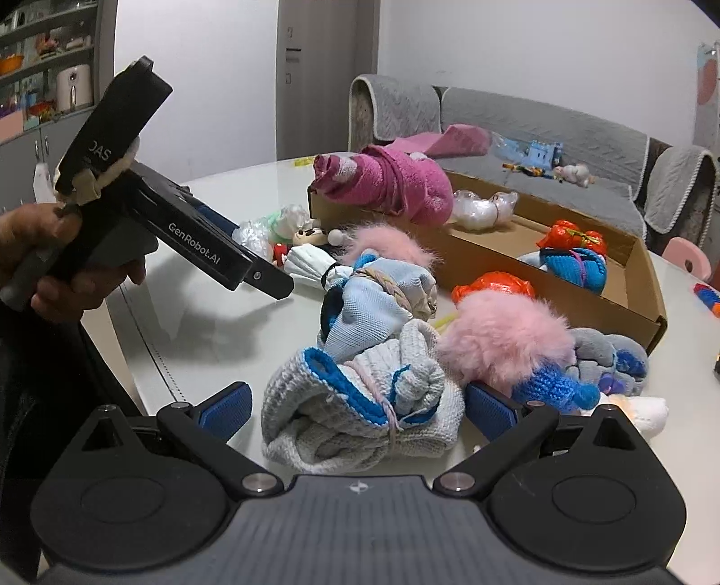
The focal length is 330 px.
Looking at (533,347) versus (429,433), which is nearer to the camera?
(429,433)

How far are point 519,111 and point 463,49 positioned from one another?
54.8 cm

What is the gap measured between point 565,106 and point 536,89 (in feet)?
0.60

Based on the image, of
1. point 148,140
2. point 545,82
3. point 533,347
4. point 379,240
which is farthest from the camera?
point 545,82

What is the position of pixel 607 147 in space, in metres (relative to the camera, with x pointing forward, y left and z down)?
(1.113, -1.170, -0.749)

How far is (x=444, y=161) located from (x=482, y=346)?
1.32 metres

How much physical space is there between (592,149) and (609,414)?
5.568 feet

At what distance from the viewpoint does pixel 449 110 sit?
1.60m

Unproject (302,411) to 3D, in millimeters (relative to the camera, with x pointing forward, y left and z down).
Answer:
(105, 18, 34)

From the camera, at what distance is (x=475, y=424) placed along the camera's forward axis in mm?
115

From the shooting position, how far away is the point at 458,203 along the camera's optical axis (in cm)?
35.3

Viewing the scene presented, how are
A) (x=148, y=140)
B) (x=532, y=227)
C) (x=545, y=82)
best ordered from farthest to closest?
1. (x=545, y=82)
2. (x=148, y=140)
3. (x=532, y=227)

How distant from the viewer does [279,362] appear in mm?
189

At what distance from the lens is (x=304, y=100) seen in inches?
66.74

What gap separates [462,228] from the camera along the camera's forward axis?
360 mm

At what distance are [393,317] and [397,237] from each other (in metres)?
0.10

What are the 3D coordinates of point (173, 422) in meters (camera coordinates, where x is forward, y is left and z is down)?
(0.076, 0.049, 0.031)

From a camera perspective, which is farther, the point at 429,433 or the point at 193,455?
the point at 429,433

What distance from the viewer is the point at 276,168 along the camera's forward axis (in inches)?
24.22

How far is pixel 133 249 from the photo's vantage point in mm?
183

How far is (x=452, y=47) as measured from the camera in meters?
1.49

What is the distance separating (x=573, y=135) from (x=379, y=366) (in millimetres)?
1726

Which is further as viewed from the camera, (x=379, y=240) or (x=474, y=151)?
(x=474, y=151)
